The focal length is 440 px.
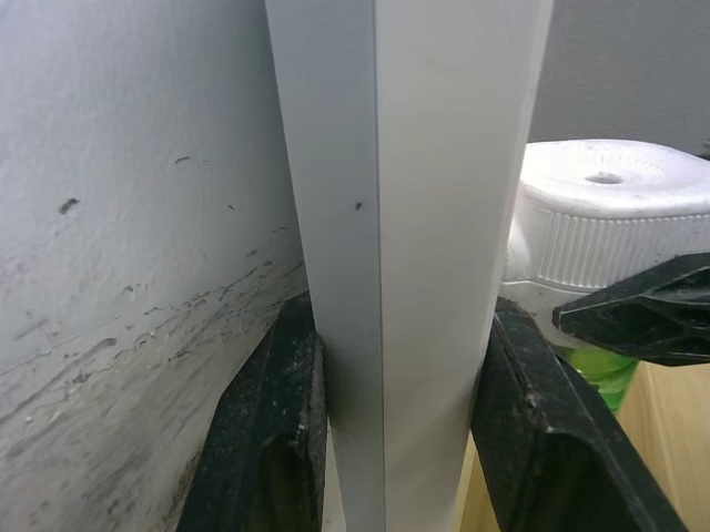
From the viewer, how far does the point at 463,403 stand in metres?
0.075

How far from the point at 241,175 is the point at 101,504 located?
0.064 m

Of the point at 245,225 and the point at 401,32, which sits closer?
the point at 401,32

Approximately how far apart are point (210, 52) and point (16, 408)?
62 mm

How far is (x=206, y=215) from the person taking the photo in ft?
0.266

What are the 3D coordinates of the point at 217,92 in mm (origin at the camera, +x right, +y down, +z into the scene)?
(-23, -30, 75)

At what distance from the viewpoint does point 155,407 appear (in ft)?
0.272

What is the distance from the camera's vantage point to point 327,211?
60 mm

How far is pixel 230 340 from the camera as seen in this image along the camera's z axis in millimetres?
96

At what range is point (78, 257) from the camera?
66mm

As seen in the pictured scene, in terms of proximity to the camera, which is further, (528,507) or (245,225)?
(245,225)

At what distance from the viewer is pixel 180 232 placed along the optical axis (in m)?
0.079

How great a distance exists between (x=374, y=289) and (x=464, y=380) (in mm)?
24

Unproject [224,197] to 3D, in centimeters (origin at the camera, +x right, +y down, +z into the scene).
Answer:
(-2.4, -1.3, 8.2)

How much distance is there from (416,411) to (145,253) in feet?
0.176

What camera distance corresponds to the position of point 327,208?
6.0cm

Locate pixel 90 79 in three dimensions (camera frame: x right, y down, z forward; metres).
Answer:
(-0.037, -0.026, 0.061)

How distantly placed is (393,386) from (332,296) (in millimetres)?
18

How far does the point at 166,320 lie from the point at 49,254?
2.4 centimetres

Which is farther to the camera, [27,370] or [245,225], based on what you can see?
[245,225]

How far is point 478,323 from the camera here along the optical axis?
6.7cm
